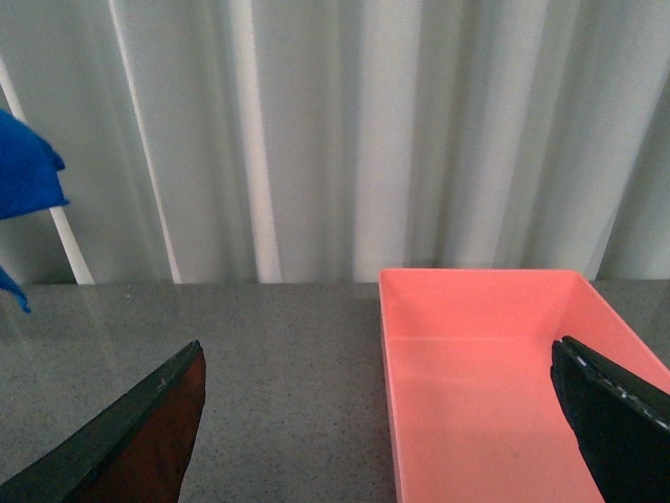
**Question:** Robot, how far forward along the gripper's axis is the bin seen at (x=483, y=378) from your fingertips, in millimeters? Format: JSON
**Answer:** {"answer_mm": 280}

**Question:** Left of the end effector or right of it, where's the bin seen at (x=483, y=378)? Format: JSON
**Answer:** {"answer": "right"}

